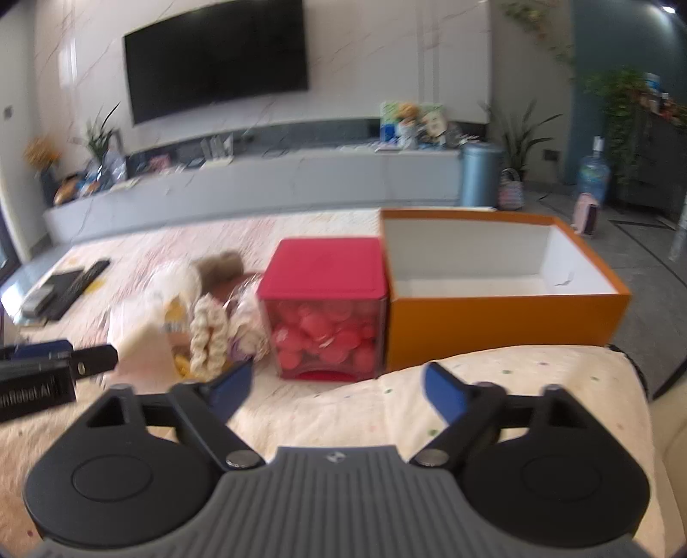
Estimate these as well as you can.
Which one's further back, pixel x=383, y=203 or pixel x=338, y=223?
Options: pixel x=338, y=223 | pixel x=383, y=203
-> pixel x=383, y=203
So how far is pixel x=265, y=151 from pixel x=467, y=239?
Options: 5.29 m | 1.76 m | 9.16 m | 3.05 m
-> 1.76 m
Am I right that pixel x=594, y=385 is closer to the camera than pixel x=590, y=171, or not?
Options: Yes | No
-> Yes
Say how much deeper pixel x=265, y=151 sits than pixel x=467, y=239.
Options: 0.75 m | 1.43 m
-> 1.43 m
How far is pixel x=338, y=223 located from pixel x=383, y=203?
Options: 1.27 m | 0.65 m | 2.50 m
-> 1.27 m
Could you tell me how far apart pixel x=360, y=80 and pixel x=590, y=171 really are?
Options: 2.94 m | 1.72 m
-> 1.72 m
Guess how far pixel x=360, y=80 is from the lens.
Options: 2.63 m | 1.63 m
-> 1.63 m
